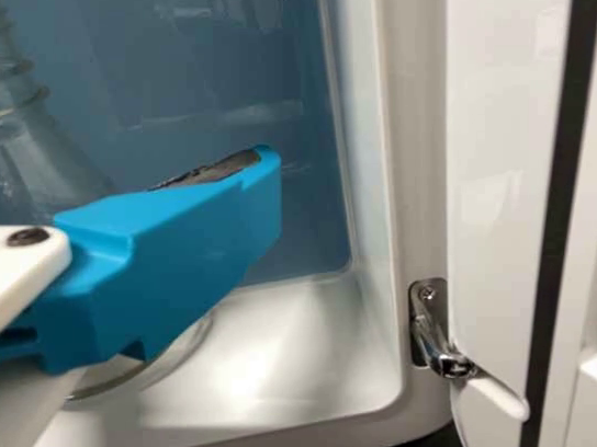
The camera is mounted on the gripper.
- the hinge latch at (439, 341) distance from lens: 14 cm
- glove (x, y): Not in frame
